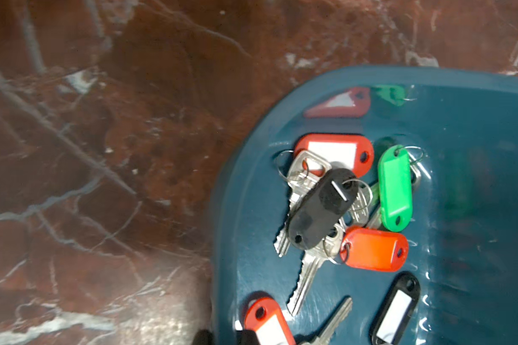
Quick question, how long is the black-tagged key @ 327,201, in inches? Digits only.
1.9
